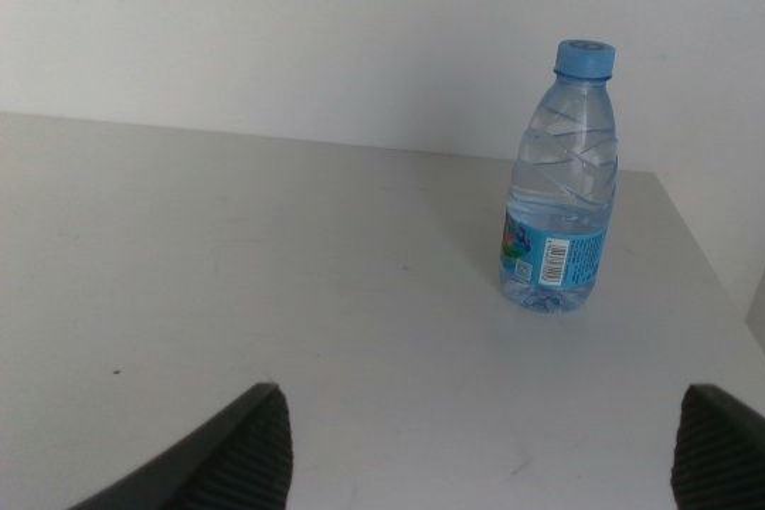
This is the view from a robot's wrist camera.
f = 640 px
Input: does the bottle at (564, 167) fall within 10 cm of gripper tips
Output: No
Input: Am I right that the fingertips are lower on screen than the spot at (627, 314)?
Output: Yes
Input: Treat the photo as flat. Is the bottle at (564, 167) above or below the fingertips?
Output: Above
